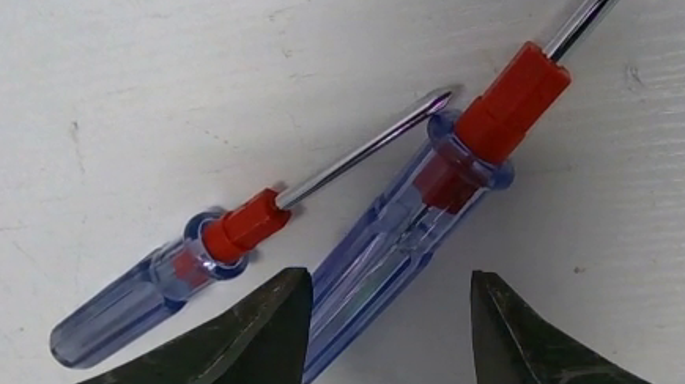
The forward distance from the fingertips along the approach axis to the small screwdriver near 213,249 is 1.6 centimetres.
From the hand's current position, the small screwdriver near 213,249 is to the left.
